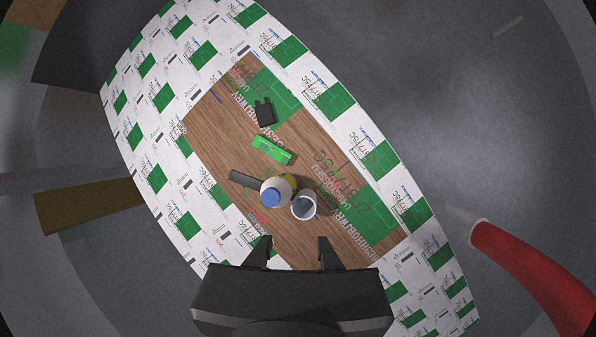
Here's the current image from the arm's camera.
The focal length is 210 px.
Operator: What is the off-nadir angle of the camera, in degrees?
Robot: 8 deg
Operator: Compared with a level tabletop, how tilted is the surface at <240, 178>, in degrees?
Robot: 1 deg
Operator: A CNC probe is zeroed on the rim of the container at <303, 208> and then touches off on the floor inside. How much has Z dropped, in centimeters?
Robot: 7.5 cm
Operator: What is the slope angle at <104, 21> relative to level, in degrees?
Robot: 90 deg
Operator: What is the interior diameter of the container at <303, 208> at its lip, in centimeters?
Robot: 4.0 cm
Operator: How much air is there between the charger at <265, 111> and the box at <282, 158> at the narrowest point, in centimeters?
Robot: 1.4 cm
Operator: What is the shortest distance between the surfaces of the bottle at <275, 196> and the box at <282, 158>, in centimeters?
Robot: 1.5 cm
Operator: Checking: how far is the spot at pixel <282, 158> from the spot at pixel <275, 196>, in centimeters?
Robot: 11.7 cm
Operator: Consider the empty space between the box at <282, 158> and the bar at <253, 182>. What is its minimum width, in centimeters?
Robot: 5.4 cm
